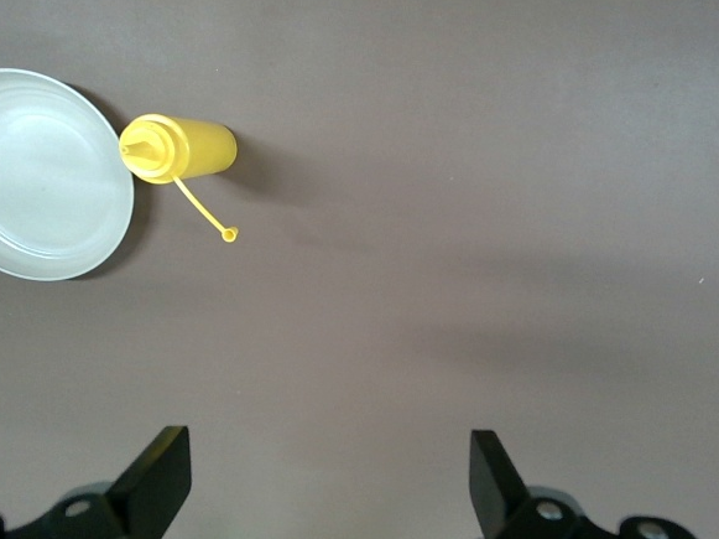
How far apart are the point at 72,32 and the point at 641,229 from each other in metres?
0.58

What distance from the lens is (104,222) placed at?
479 millimetres

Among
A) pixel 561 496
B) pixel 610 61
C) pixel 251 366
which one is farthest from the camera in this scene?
pixel 561 496

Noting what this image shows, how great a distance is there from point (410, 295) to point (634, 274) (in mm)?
231

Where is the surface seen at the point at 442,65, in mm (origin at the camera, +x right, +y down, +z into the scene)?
(76, -188, 436)

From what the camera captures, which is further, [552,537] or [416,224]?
[416,224]

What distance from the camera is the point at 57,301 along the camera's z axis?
514mm

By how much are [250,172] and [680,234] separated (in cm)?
43.4

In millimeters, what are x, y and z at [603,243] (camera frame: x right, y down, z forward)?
(247, -26, 479)

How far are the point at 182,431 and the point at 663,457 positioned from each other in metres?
0.59

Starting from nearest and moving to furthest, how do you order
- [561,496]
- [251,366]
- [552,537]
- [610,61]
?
[552,537] → [610,61] → [251,366] → [561,496]

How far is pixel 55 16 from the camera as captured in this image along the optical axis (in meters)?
0.44

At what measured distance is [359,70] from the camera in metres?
0.44

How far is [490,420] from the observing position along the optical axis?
1.763 ft

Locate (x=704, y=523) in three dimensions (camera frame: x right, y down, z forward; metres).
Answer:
(0.416, 0.305, 0.569)

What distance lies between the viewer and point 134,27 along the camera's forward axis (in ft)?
1.43

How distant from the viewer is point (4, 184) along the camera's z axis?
473mm

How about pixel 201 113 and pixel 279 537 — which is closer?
pixel 201 113

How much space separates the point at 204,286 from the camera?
1.654 ft

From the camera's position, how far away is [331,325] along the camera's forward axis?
0.51 metres

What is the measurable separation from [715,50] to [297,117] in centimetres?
38.9

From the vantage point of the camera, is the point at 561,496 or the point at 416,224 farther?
the point at 561,496

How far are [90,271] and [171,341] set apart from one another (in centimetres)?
11.0
